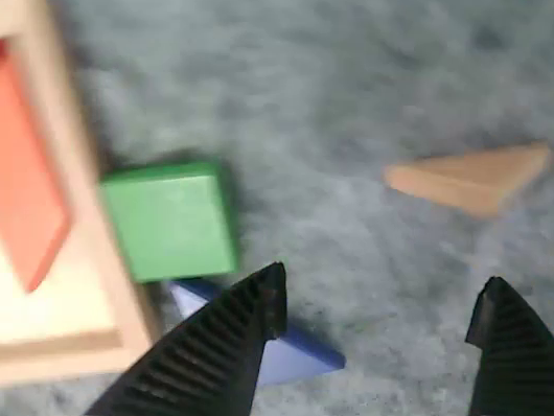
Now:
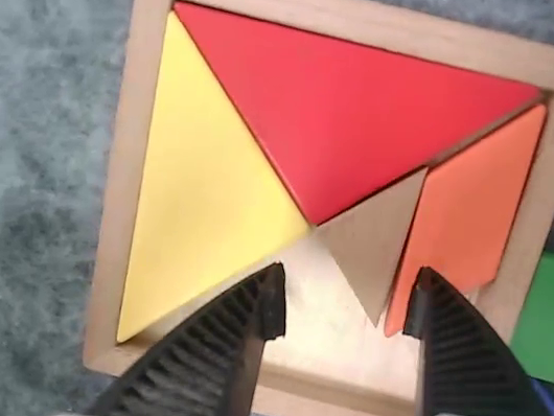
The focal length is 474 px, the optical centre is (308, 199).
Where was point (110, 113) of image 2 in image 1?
out of view
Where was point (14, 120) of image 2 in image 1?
out of view
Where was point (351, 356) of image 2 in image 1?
[32, 315]
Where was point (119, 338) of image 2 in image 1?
out of view
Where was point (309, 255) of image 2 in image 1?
out of view
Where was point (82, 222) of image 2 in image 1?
out of view
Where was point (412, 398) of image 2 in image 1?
[95, 328]
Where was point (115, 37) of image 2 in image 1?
out of view
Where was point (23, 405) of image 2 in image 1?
out of view
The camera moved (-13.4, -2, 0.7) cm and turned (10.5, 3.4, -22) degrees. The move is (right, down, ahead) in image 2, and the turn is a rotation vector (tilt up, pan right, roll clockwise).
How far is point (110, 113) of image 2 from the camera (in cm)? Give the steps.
Same point in image 1: out of view, so can't triangulate
Estimated depth ≈ 14.3 cm
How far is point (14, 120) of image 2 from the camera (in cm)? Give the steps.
Same point in image 1: out of view, so can't triangulate
Estimated depth ≈ 14.8 cm
